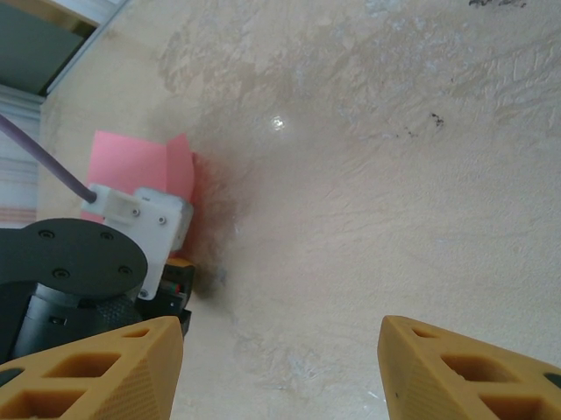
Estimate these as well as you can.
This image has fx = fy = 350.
Operator: the camera and the surface at (356, 13) more than 330 millimetres apart? Yes or no?
Robot: no
Operator: Estimate how far from the lens the surface at (122, 79) is. Use mm. Number only.
Robot: 487
Operator: closer to camera: the surface at (35, 314) or the surface at (128, 359)?
Robot: surface at (128, 359)
Operator: Please determine whether the surface at (398, 128) is closer to the camera than the surface at (262, 276). Yes or no?
Robot: yes
Operator: Straight-line distance, the surface at (262, 276) to the surface at (398, 128) in mm? Number only.
Robot: 154
Operator: Guess how far the surface at (383, 181) is from the lens. Use mm. Number only.
Robot: 225
